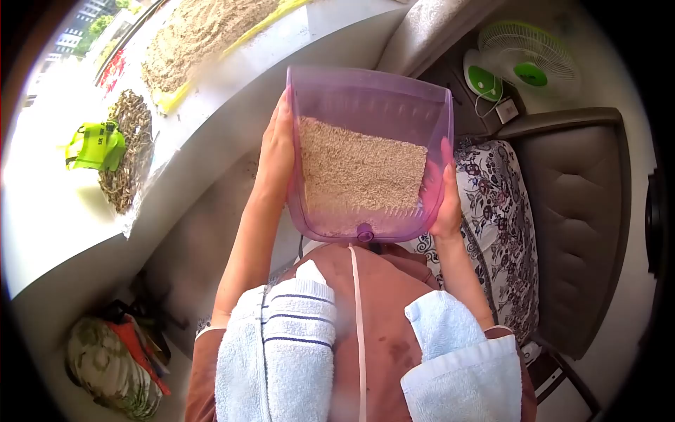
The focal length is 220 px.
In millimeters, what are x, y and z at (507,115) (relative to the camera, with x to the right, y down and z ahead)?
(825, -505, 672)

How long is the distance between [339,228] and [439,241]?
6.75 inches

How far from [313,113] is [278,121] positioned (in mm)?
73

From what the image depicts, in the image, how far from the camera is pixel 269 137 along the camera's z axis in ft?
0.81

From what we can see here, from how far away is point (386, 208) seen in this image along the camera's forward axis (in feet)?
1.17

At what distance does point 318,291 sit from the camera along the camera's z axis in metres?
0.20

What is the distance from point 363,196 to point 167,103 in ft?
2.32

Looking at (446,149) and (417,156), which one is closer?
(446,149)

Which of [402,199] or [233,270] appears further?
[402,199]

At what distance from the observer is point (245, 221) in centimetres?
25.7

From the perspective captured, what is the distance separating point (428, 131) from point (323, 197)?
20.8 cm

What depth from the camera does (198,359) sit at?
0.19m

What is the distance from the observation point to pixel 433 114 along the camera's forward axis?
29.2 cm

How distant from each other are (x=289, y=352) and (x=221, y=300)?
173 millimetres

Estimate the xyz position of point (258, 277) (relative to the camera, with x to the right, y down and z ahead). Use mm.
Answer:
(-104, 77, 288)

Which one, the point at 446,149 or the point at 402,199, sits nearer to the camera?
the point at 446,149

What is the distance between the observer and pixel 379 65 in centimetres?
85.6

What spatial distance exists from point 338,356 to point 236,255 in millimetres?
183

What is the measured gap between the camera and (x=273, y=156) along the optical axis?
24.2 centimetres

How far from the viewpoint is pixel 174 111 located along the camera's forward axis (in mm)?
495

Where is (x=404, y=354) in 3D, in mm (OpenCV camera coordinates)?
(63, 115, 156)
